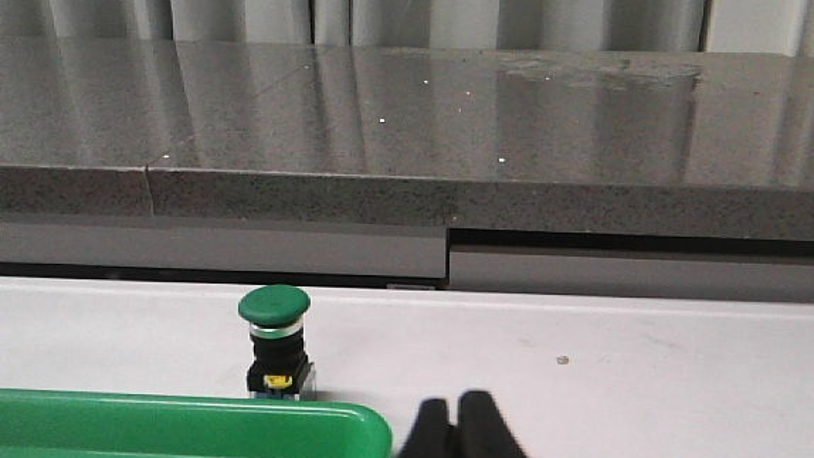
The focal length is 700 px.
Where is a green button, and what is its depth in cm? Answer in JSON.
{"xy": [272, 305], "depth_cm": 38.1}
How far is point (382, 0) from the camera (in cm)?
95.5
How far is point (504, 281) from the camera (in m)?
0.559
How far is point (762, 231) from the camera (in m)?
0.512
